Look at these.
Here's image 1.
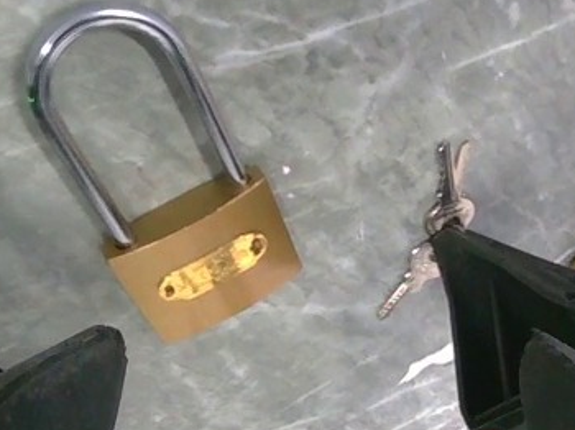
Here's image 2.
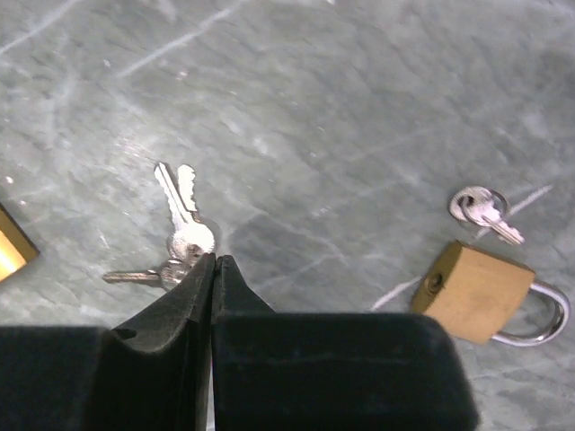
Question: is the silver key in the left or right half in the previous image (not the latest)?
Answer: right

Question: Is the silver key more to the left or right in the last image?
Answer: left

